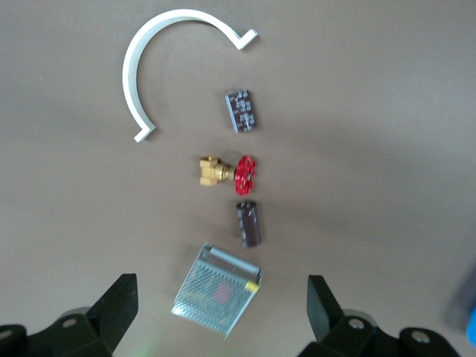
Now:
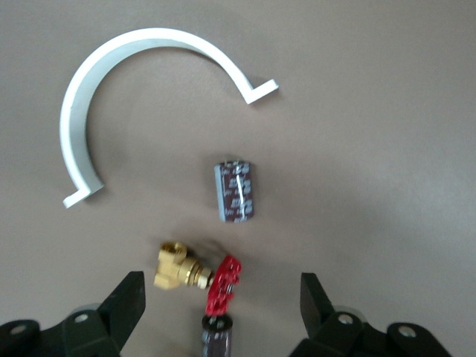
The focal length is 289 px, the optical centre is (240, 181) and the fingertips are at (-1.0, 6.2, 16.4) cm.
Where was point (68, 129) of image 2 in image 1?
[128, 90]
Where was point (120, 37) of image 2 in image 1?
[149, 22]
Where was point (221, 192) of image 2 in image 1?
[232, 113]
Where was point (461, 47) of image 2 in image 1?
out of view
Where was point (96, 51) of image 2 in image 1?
[136, 35]
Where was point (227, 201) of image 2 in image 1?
[237, 117]
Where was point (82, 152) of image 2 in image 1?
[139, 105]
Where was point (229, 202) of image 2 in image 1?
[238, 118]
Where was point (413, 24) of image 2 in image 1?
out of view
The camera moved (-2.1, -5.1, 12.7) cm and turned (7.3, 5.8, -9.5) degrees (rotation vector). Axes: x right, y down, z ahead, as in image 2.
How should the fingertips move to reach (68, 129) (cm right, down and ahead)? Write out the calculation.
In image 1: (128, 90)
Lens distortion: small
Corrected for the turn = (128, 90) rotated by (-7.3, -5.8, 9.5) degrees = (112, 107)
Shift in x = 112 - 68 = 44 px
Pixels from centre = 112 - 240 = -128 px
Depth = (focal length · move right - pixels from centre · move ahead) / shift = (289 · (-2.1) - (-128) · 12.7) / 44 = (-606.9 - (-1625.6)) / 44 = 1018.7 / 44 = 23.2 cm
Right of the camera ≈ -14.0 cm
Down from the camera ≈ -4.2 cm
From the fingertips = (right, down, depth) - fingertips = (-14.0, -4.2, 23.2) - (-1.0, 6.2, 16.4) = (-13.0, -10.4, 6.8) cm
Between the fingers? no
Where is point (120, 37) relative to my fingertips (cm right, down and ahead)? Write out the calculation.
In image 1: (149, 22)
Lens distortion: small
Corrected for the turn = (149, 22) rotated by (-7.3, -5.8, 9.5) degrees = (147, 48)
Shift in x = 147 - 120 = 27 px
Pixels from centre = 147 - 240 = -93 px
Depth = (focal length · move right - pixels from centre · move ahead) / shift = (289 · (-2.1) - (-93) · 12.7) / 27 = (-606.9 - (-1181.1)) / 27 = 574.2 / 27 = 21.3 cm
Right of the camera ≈ -8.9 cm
Down from the camera ≈ -10.8 cm
From the fingertips = (right, down, depth) - fingertips = (-8.9, -10.8, 21.3) - (-1.0, 6.2, 16.4) = (-7.9, -17.0, 4.9) cm
Between the fingers? no
